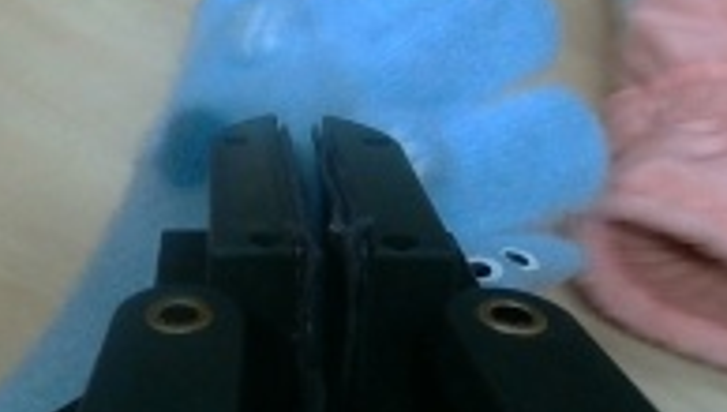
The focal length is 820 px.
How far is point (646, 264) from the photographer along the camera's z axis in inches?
8.11

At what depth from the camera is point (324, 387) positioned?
0.084 meters

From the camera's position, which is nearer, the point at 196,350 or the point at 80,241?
the point at 196,350

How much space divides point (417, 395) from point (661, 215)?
0.419 ft

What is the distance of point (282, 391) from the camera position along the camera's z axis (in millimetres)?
78

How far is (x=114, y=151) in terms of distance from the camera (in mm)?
229

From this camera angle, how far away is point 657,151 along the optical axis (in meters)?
0.200

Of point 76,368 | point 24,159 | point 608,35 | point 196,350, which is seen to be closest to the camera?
point 196,350

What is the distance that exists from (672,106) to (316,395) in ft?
0.542

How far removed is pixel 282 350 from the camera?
78 mm

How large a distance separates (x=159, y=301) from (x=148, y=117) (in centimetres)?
17.4

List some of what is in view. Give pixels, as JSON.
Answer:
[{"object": "light blue knit glove", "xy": [399, 43]}]

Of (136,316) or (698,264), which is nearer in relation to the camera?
(136,316)

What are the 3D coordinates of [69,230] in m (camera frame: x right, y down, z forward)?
(-0.081, 0.007, 0.215)

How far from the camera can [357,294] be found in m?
0.077

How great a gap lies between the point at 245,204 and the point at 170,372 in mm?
24

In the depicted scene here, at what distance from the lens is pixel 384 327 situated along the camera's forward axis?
77mm

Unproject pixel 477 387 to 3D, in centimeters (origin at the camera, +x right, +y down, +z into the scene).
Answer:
(0.8, 1.4, 6.6)
